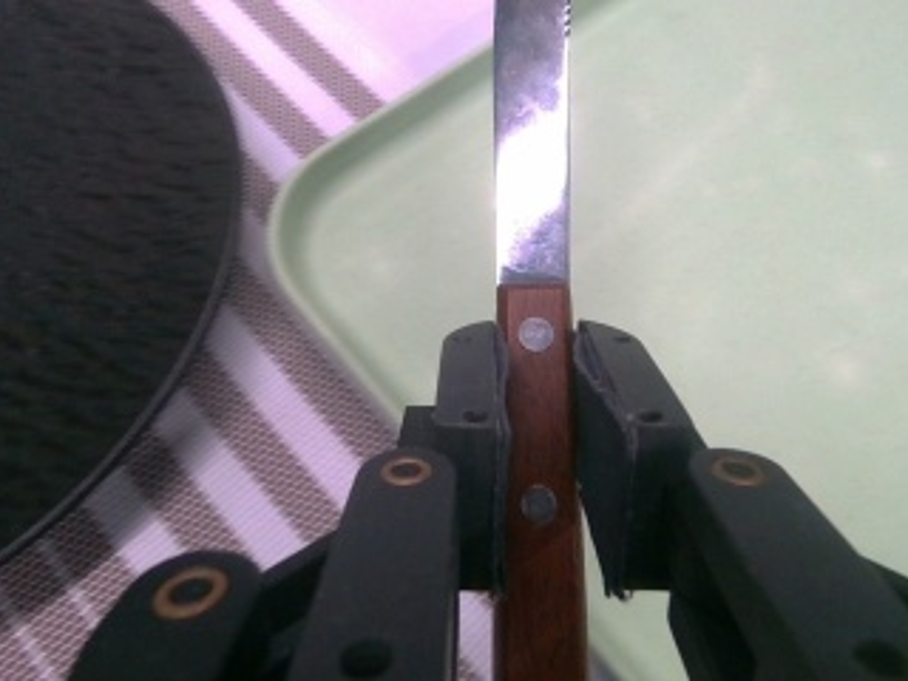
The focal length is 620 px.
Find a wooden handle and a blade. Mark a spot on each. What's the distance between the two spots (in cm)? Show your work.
Wooden handle: at (543, 602), depth: about 8.4 cm
Blade: at (529, 197), depth: about 10.1 cm
Gap in the image plane: about 5.9 cm
Depth gap = 10.1 - 8.4 = 1.7 cm
Distance = sqrt(gap in the image plane^2 + depth gap^2) = sqrt(5.9^2 + 1.7^2) = 6.1 cm
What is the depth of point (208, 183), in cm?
16.4
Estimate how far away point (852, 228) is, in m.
0.194
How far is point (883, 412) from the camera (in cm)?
17.1
